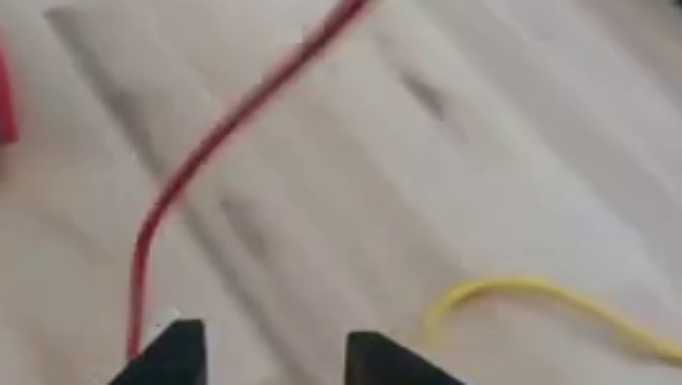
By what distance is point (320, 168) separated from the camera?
0.309 meters

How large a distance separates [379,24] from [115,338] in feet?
0.683

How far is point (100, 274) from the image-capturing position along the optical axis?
243 mm

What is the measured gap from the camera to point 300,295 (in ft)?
0.884

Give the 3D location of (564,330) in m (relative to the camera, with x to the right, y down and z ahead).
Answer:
(0.078, 0.050, 0.307)

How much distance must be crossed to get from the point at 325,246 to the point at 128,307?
0.076 m

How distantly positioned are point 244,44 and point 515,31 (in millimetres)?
151

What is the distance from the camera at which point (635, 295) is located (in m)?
0.336

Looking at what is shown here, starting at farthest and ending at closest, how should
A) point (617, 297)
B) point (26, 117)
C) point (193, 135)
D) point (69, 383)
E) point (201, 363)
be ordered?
1. point (617, 297)
2. point (193, 135)
3. point (26, 117)
4. point (69, 383)
5. point (201, 363)

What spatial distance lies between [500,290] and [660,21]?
251 millimetres

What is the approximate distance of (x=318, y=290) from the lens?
274 millimetres

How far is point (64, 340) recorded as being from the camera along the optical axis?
0.736 feet

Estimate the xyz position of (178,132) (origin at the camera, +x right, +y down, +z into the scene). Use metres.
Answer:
(-0.059, -0.021, 0.291)

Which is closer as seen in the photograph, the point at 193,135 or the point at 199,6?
the point at 193,135

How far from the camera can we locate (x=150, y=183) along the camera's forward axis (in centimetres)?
27.2

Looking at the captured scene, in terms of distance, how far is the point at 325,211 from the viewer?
29.7 centimetres

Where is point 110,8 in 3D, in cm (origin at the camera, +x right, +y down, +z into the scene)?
(-9.2, -7.3, 31.8)

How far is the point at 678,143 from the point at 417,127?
5.67 inches

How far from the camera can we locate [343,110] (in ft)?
1.099

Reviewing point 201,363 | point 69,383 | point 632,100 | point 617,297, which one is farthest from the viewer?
point 632,100

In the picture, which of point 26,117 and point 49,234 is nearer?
point 49,234

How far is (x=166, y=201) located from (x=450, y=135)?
5.34 inches

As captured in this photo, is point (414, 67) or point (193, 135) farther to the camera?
point (414, 67)
